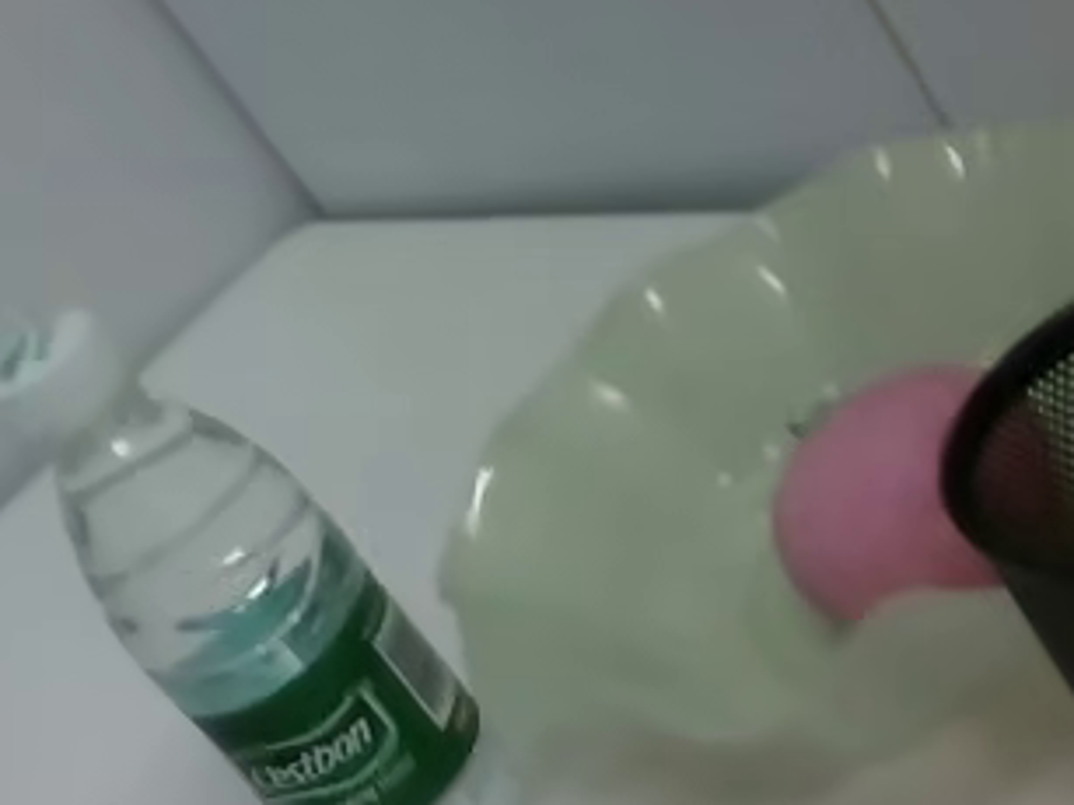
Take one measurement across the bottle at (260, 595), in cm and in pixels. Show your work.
Real size ≈ 5.7 cm
Edge pixels: (161, 683), (337, 529)
Apparent size = √((337 − 161)² + (683 − 529)²) = 234 px
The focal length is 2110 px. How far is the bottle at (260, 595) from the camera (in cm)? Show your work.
Distance from the camera = focal length × real size ÷ apparent size = 2110 × 5.7 ÷ 234 = 51.4 cm
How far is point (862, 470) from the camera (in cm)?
48.3
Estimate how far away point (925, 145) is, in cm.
57.5
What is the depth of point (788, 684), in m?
0.52
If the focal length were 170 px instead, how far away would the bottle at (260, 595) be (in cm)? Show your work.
Distance from the camera = focal length × real size ÷ apparent size = 170 × 5.7 ÷ 234 = 4.1 cm
